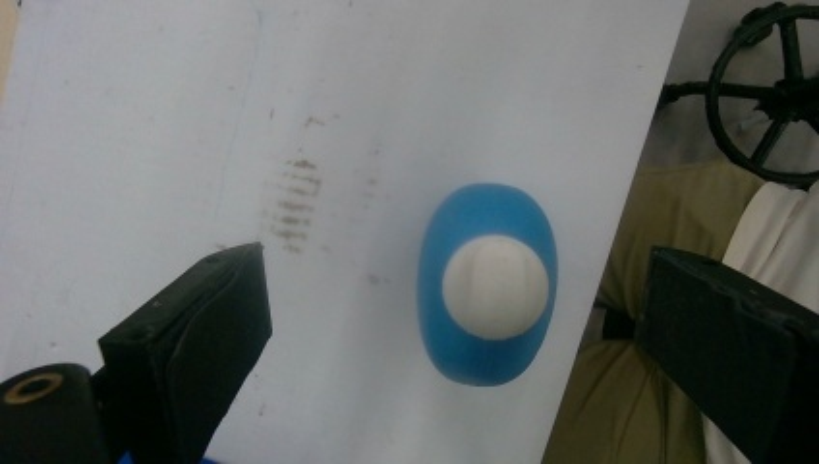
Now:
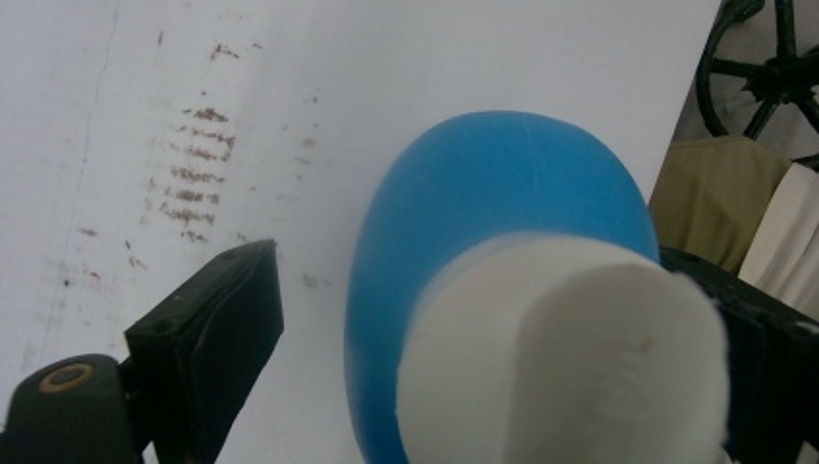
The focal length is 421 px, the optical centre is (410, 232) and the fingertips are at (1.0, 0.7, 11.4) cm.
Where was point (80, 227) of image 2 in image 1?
[215, 243]
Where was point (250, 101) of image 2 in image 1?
[331, 154]
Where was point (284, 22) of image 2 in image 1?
[355, 100]
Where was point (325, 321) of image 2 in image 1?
[385, 309]
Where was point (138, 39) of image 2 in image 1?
[257, 115]
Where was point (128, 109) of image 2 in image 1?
[249, 162]
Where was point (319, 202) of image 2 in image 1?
[380, 223]
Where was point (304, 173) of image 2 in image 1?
[369, 203]
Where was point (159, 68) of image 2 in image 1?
[270, 134]
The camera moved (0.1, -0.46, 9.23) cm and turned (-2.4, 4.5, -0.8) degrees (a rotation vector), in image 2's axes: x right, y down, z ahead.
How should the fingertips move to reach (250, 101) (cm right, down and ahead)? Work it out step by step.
Match in image 1: (331, 154)
Lens distortion: small
Corrected for the turn = (331, 154) rotated by (2.4, -4.5, 0.8) degrees = (297, 133)
Disparity in x = 297 - 250 = 47 px
Pixels from centre = 297 - 410 = -113 px
Depth = (focal length * move right - pixels from centre * move ahead) / disparity = (421 * 0.1 - (-113) * 9.23) / 47 = (42.1 - (-1042.99)) / 47 = 1085.09 / 47 = 23.1 cm
Right of the camera = (x - centre x) * depth / focal length = (250 - 410) * 23.1 / 421 = -8.8 cm
Down from the camera = (y - centre y) * depth / focal length = (101 - 232) * 23.1 / 421 = -7.2 cm
Offset = (right, down, depth) - fingertips = (-8.8, -7.2, 23.1) - (1.0, 0.7, 11.4) = (-9.8, -7.9, 11.7) cm
If I closed now, would that point be between the fingertips? no
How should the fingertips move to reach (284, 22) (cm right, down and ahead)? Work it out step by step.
Match in image 1: (355, 100)
Lens distortion: small
Corrected for the turn = (355, 100) rotated by (2.4, -4.5, 0.8) degrees = (322, 77)
Disparity in y = 77 - 22 = 55 px
Pixels from centre = 77 - 232 = -155 px
Depth = (focal length * move down - pixels from centre * move ahead) / disparity = (421 * (-0.46) - (-155) * 9.23) / 55 = (-193.66 - (-1430.65)) / 55 = 1236.99 / 55 = 22.5 cm
Right of the camera = (x - centre x) * depth / focal length = (284 - 410) * 22.5 / 421 = -6.7 cm
Down from the camera = (y - centre y) * depth / focal length = (22 - 232) * 22.5 / 421 = -11.2 cm
Offset = (right, down, depth) - fingertips = (-6.7, -11.2, 22.5) - (1.0, 0.7, 11.4) = (-7.7, -11.9, 11.1) cm
If I closed now, would that point be between the fingertips? no
